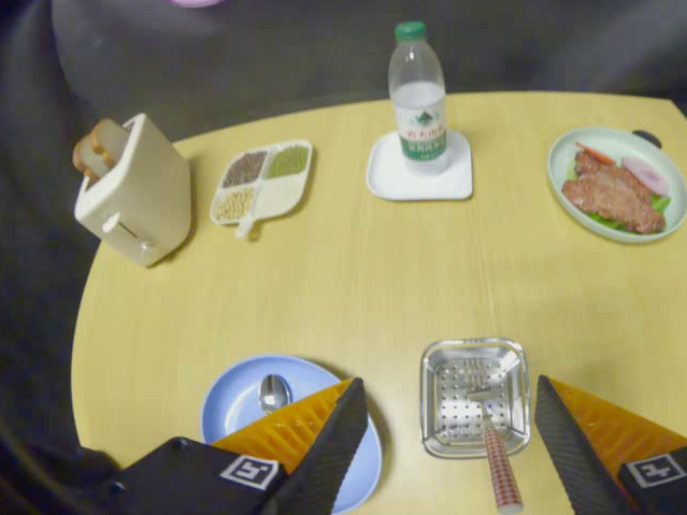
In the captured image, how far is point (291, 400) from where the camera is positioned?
339 mm

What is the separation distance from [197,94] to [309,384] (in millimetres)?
691

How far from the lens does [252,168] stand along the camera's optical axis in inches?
20.88

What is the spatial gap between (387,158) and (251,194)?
0.20 meters

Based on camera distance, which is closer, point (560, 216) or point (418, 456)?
point (418, 456)

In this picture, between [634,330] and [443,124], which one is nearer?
[634,330]

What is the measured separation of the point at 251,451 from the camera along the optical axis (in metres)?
0.09

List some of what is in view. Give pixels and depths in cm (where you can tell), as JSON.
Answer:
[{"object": "small shiny metal spoon", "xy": [273, 391], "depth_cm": 34.2}, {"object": "square wire cutlery holder", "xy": [475, 395]}]

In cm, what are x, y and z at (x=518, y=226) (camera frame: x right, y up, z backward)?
(19.8, 4.1, -36.4)

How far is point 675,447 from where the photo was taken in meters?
0.05

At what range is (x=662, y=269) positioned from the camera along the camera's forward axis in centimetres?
27.4

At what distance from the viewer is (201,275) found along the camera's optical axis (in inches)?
18.71

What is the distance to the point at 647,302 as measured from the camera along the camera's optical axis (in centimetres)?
26.5

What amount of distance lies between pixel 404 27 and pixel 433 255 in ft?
0.92

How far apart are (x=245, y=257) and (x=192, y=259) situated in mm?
102

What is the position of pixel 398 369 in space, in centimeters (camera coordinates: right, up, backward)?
(4.8, -12.6, -32.8)

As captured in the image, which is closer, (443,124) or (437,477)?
(437,477)

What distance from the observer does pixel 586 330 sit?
0.28 metres
